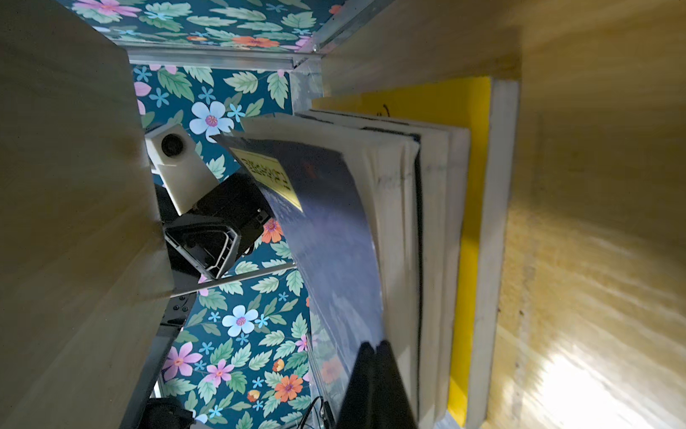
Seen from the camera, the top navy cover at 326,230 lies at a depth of 127 millimeters.
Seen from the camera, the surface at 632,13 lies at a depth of 58 millimeters.
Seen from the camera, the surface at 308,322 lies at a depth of 921 millimeters.
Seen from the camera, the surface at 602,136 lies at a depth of 69 millimeters.
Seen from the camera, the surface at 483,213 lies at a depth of 98 millimeters.
